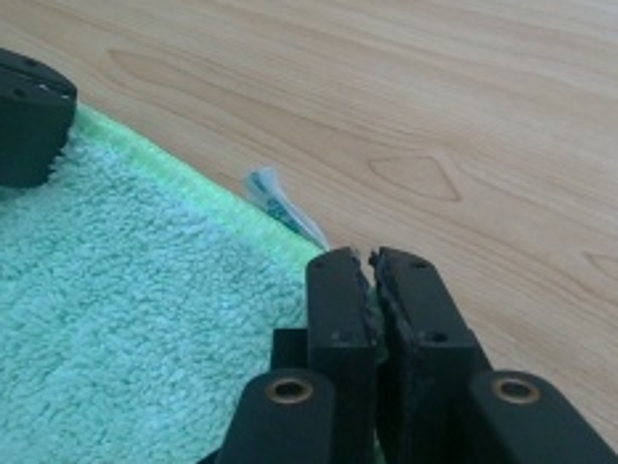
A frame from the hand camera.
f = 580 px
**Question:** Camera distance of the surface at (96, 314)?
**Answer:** 10.4 centimetres

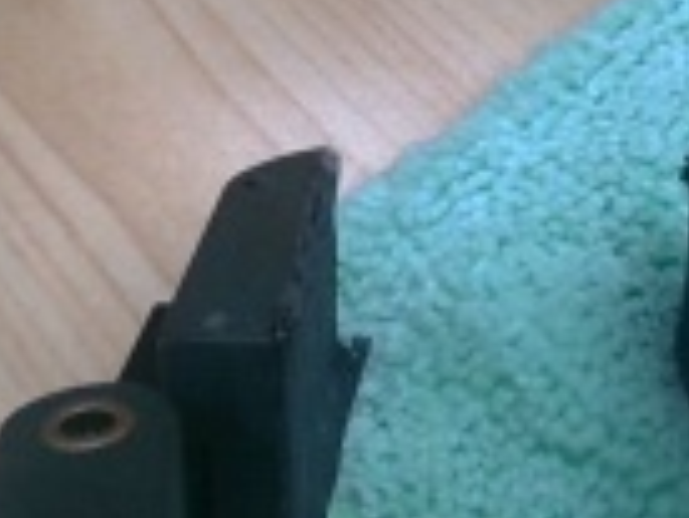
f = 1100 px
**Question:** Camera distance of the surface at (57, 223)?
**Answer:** 12.4 centimetres

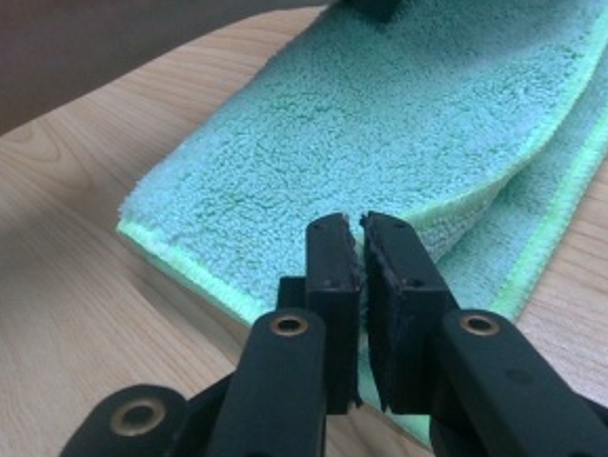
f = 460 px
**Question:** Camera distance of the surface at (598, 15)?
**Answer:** 15.8 centimetres

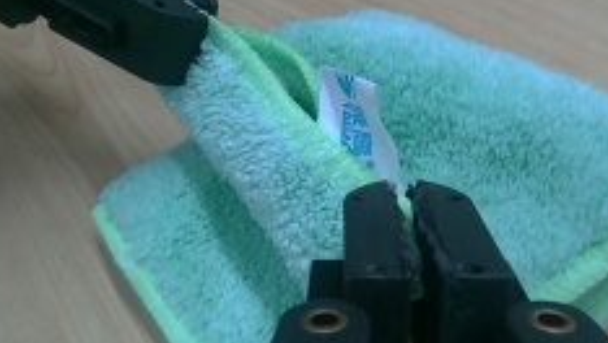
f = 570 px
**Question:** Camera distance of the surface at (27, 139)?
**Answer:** 23.7 centimetres

